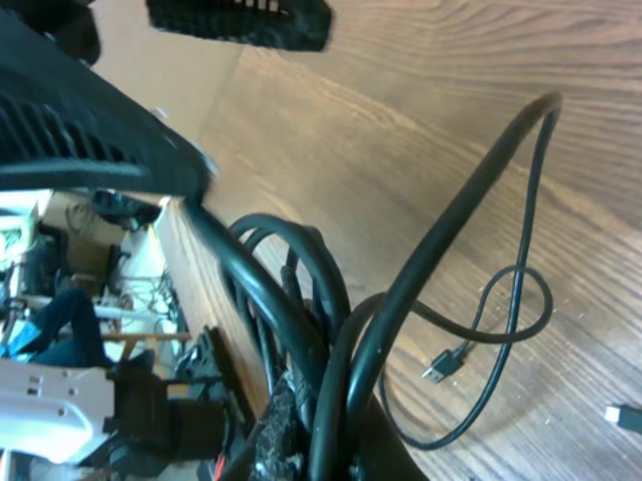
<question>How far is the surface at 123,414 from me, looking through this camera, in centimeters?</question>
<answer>38.8 centimeters.</answer>
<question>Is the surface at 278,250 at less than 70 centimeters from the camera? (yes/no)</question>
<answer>Yes</answer>
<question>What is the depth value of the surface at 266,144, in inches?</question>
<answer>I'd estimate 25.8 inches.</answer>
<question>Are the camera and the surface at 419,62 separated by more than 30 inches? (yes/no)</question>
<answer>No</answer>
